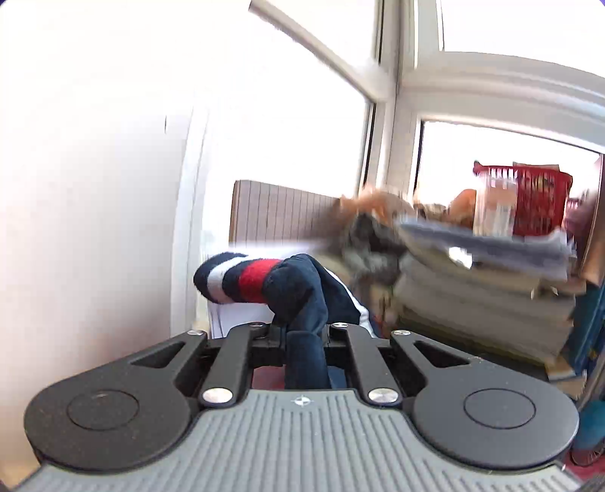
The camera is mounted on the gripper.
camera range to the surface at column 147, row 147: 17.7 cm
deeper object, the surface at column 434, row 334 vs the surface at column 342, row 231: the surface at column 342, row 231
depth to the surface at column 444, row 231: 28.8 cm
nearer to lens (the surface at column 414, row 16 / the surface at column 416, row 364): the surface at column 416, row 364
